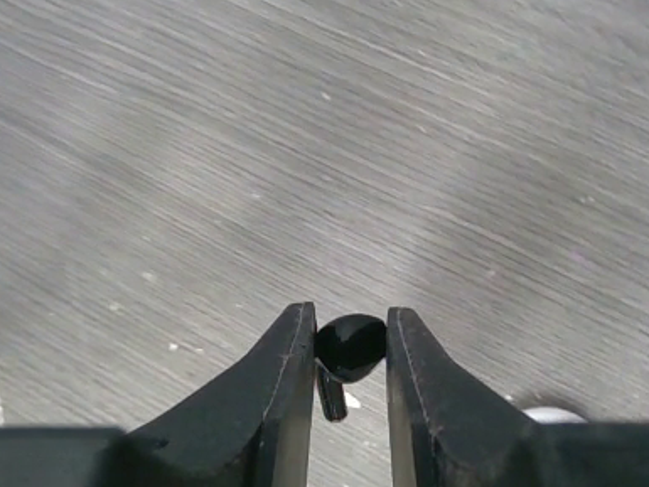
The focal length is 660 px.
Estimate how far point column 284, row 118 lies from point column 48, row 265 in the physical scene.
5.3 inches
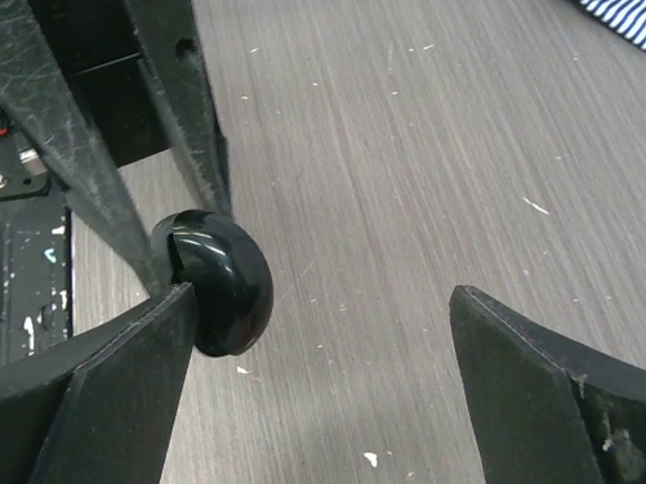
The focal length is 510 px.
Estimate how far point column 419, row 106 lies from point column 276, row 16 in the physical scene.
6.6 inches
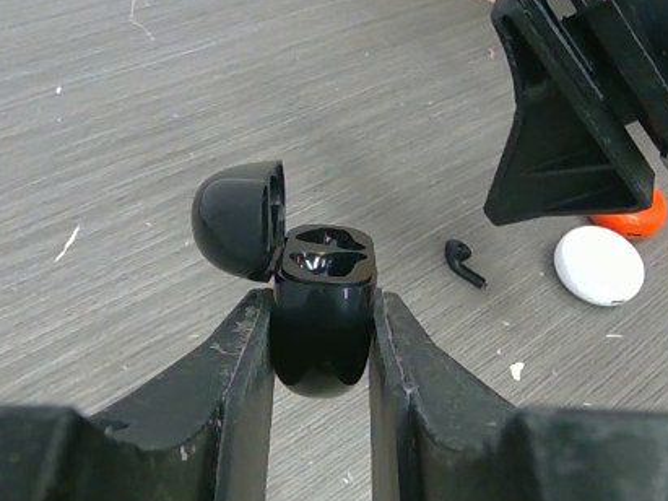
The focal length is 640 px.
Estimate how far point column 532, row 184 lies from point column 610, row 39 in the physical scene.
3.1 inches
